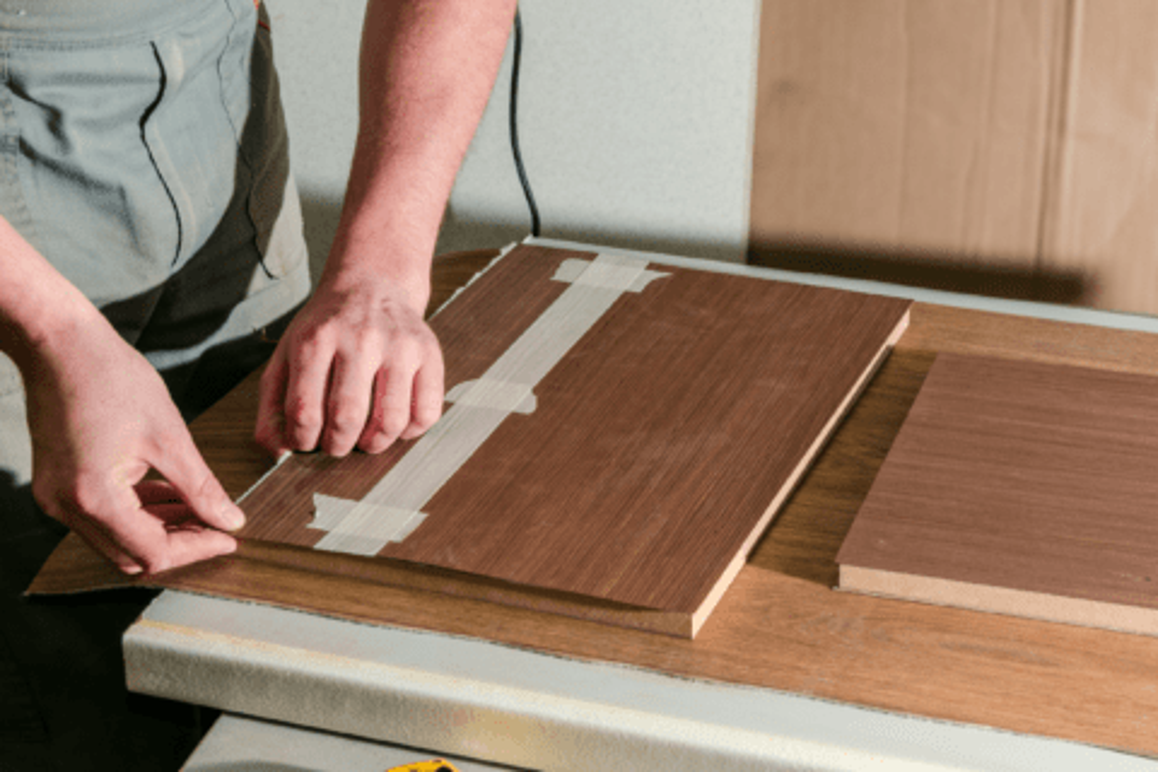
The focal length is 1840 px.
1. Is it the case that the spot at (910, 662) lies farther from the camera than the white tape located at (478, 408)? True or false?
false
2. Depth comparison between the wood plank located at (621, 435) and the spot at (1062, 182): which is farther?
the spot at (1062, 182)
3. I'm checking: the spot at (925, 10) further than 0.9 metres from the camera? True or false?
true
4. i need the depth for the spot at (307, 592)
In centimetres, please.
~105.4 centimetres
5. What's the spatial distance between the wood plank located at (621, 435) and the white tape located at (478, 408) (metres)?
~0.103 metres
